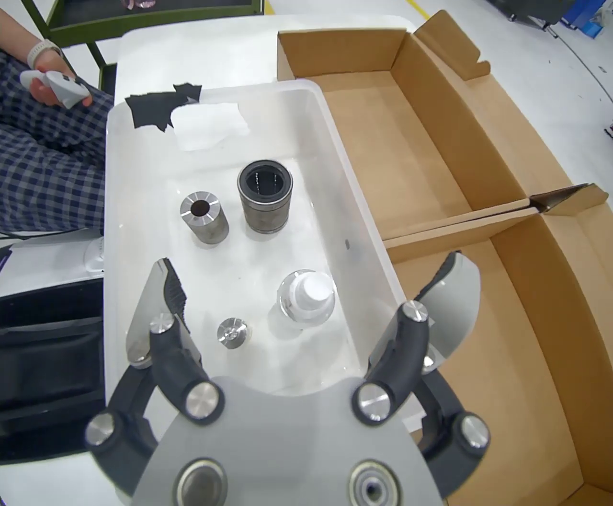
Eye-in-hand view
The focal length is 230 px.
**Question:** Determine the physical width of the small metal stud.
**Answer:** 2.5 centimeters.

**Question:** What depth would a depth sensor at the camera report for the small metal stud?
**Answer:** 18.9 centimeters.

